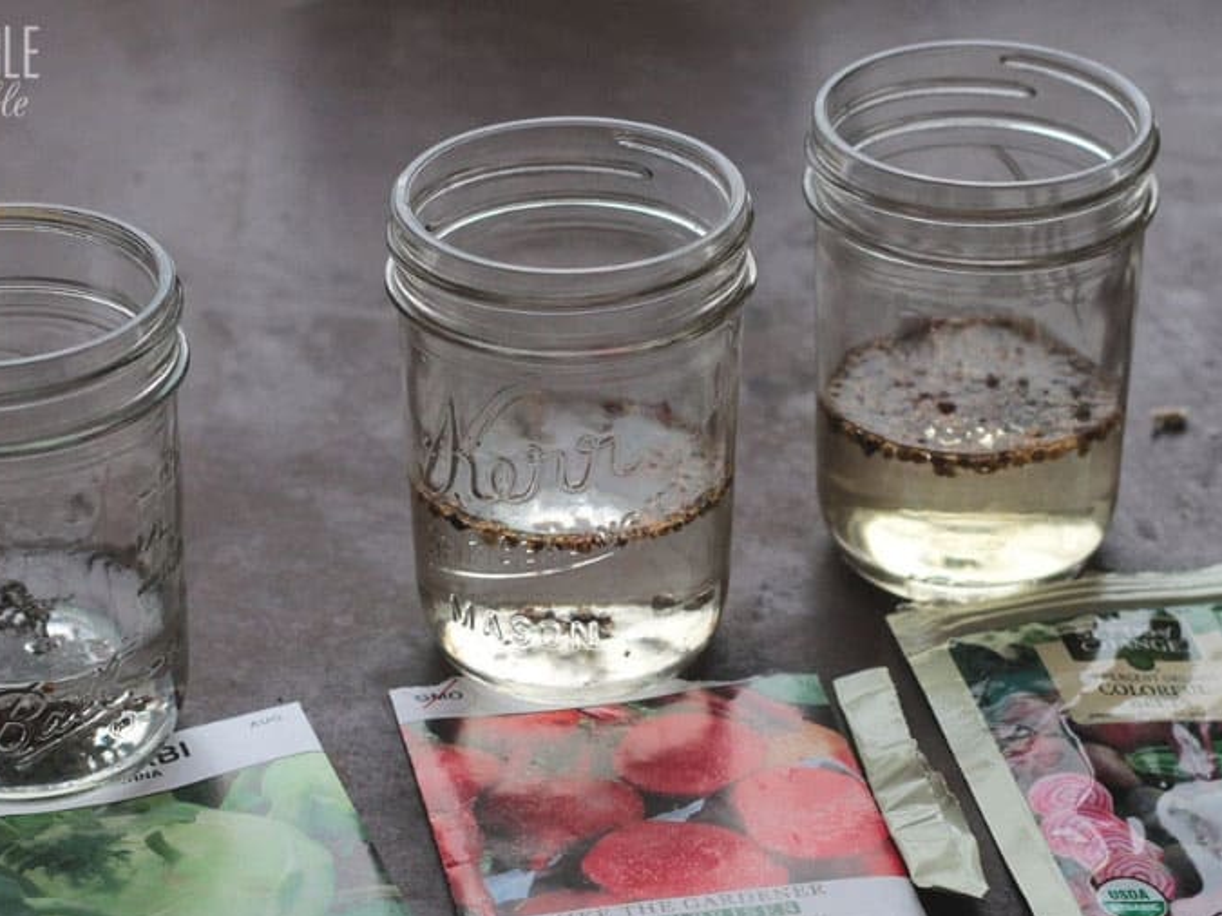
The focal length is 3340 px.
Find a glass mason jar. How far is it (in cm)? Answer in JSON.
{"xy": [572, 395], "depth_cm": 79.2}
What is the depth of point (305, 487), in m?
0.884
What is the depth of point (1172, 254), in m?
0.986
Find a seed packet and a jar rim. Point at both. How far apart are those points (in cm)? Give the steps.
Seed packet: pixel (654, 839), depth ≈ 76.1 cm
Jar rim: pixel (572, 279), depth ≈ 74.1 cm
Difference in the image plane ≈ 12.7 cm
Depth difference = 76.1 − 74.1 = 2.0 cm
Total distance = √(difference in the image plane² + depth difference²) = √(12.7² + 2.0²) = 12.9 cm
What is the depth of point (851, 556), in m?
0.853
